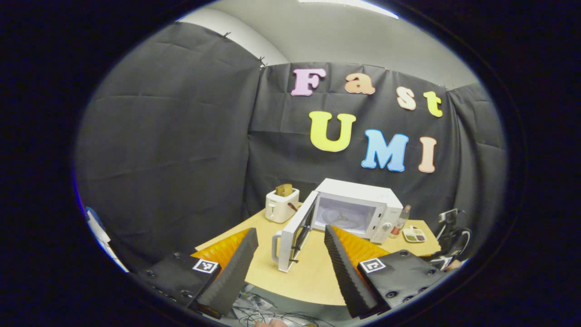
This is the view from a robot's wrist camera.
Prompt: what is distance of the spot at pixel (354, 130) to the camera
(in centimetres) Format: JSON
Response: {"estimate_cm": 98.7}

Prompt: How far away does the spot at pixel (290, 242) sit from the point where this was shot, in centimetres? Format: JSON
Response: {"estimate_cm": 34.6}

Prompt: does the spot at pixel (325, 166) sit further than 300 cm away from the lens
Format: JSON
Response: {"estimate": false}

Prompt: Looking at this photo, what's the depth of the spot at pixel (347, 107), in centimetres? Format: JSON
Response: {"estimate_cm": 98.5}

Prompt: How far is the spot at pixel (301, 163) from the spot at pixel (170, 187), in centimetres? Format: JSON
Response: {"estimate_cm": 92.7}

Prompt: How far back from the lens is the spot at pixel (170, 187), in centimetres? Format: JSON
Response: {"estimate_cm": 60.6}

